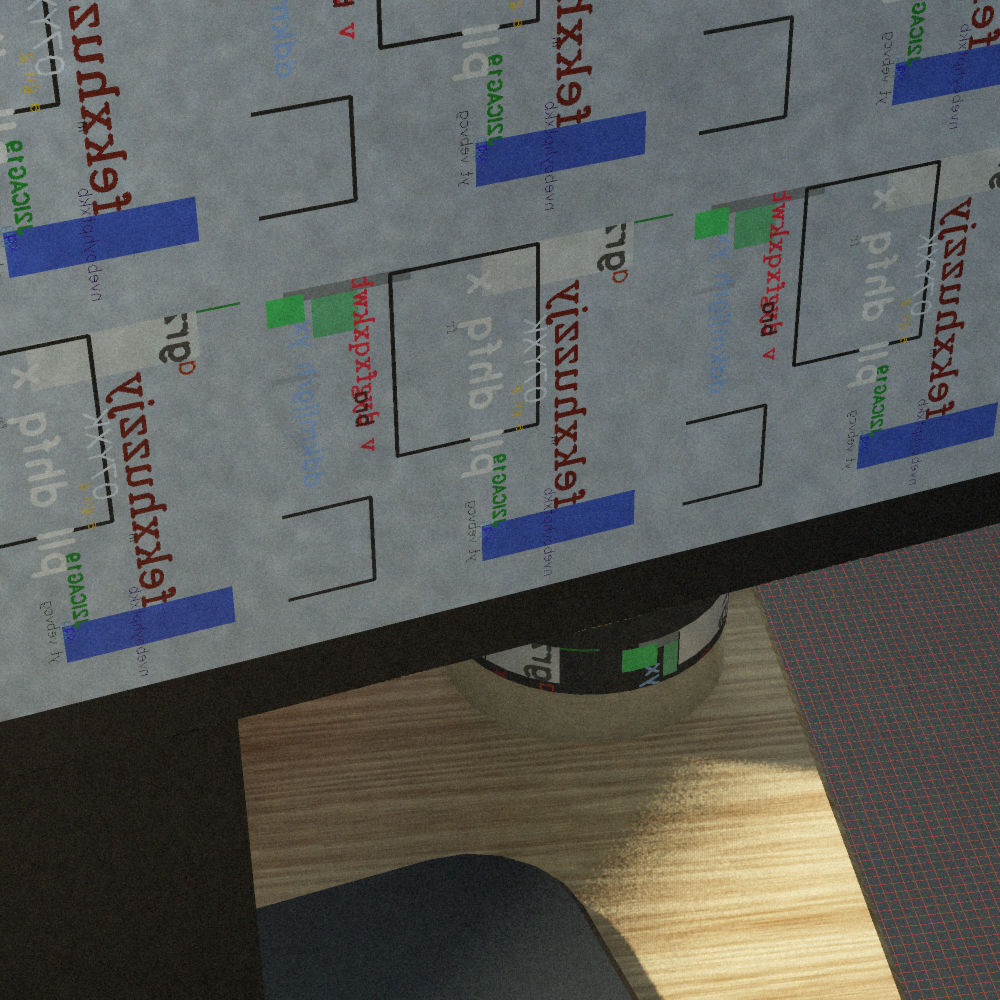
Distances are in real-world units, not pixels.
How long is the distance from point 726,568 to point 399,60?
109mm

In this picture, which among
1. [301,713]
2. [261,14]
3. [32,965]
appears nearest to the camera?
[261,14]

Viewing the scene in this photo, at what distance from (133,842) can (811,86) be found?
15.5cm

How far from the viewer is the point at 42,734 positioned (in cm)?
33.9

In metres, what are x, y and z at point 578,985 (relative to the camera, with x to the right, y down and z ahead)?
(0.016, 0.098, 0.481)

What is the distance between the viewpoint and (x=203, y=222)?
0.303 meters

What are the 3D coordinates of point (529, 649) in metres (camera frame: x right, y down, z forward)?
(0.007, 0.034, 0.542)

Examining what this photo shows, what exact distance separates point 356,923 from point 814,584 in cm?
146.1

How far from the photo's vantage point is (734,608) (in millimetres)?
596

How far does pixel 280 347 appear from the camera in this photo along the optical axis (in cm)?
31.7

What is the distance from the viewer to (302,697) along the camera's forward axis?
0.354m

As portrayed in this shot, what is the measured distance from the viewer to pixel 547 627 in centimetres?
36.5

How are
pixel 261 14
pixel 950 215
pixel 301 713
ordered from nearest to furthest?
pixel 261 14, pixel 950 215, pixel 301 713

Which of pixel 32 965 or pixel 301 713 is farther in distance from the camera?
pixel 301 713

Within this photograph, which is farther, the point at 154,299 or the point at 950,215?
the point at 950,215

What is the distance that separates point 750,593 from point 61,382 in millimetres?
319

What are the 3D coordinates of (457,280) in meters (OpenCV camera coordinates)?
(-0.006, -0.030, 0.322)

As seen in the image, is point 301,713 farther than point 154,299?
Yes

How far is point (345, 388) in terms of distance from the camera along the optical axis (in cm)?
32.5

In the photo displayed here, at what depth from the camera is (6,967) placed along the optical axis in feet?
1.230

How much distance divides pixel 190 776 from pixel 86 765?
0.057 feet

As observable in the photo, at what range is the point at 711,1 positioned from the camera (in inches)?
12.31

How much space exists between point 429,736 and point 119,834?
0.637ft
